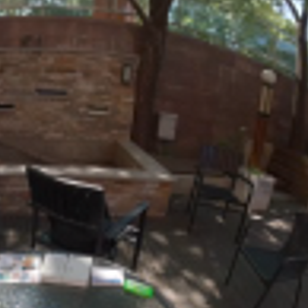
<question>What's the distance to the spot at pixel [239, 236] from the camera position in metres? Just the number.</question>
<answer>2.84</answer>
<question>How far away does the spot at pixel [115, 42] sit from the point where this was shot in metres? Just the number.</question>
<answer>4.37</answer>
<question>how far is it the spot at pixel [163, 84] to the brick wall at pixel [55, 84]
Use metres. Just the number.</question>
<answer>1.83</answer>
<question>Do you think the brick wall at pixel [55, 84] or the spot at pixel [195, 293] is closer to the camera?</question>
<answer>spot at pixel [195, 293]</answer>
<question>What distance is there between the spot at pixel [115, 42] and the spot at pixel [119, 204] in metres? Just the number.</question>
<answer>2.88</answer>
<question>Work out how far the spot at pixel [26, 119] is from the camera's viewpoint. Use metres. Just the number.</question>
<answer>4.01</answer>
